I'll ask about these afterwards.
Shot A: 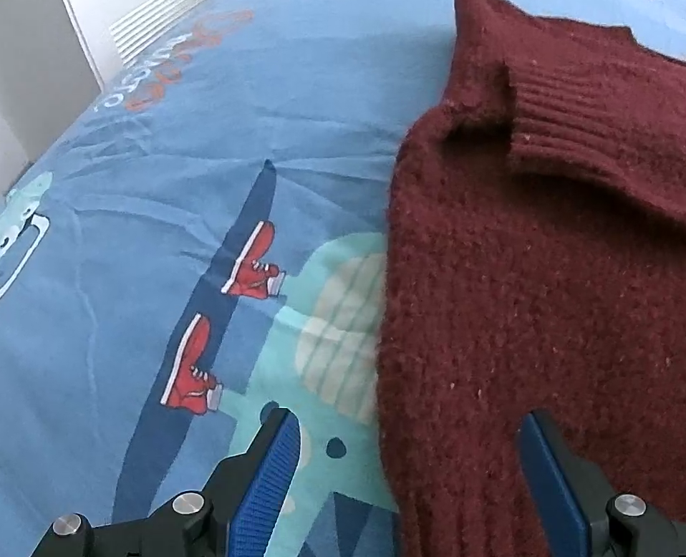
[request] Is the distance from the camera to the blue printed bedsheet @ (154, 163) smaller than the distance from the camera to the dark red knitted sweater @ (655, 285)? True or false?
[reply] False.
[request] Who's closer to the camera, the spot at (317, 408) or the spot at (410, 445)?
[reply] spot at (410, 445)
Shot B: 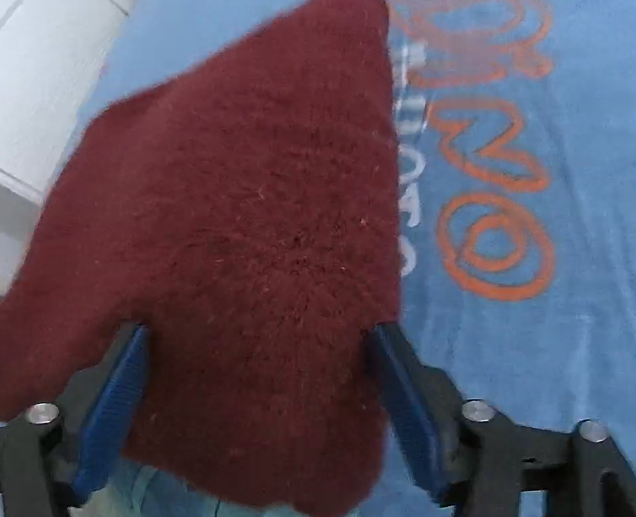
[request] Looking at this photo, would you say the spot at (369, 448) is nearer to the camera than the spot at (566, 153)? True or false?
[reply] True.
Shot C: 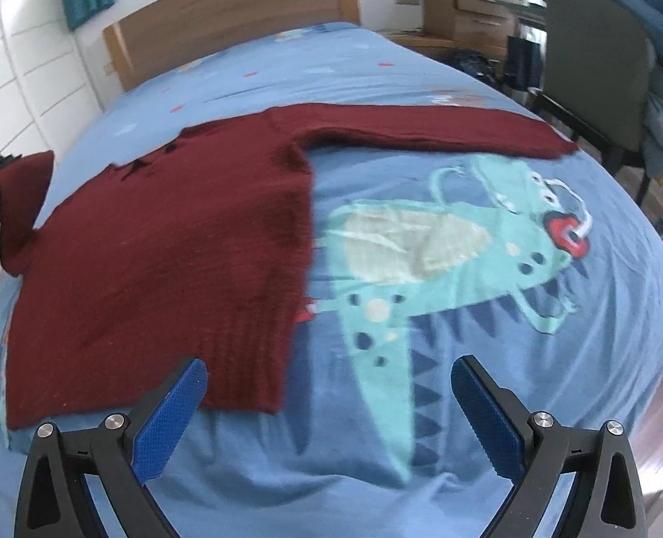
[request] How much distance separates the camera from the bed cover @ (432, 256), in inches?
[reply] 9.4
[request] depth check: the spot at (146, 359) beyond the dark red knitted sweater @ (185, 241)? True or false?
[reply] False.
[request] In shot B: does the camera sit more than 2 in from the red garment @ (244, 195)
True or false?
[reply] True.
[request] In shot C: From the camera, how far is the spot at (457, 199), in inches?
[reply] 10.7
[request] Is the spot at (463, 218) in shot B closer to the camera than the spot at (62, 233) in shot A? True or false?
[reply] True.
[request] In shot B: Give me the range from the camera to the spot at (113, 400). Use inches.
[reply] 3.2
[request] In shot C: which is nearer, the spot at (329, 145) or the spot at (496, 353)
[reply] spot at (496, 353)
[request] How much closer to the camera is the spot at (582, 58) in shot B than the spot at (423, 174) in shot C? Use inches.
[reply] 5.3
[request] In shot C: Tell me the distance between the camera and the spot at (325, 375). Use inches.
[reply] 7.6
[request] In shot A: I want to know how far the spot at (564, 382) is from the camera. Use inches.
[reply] 6.2
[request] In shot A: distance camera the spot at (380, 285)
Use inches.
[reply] 8.1
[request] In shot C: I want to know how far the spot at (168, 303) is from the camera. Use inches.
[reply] 9.0
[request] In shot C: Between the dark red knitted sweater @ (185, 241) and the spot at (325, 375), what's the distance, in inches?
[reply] 7.3
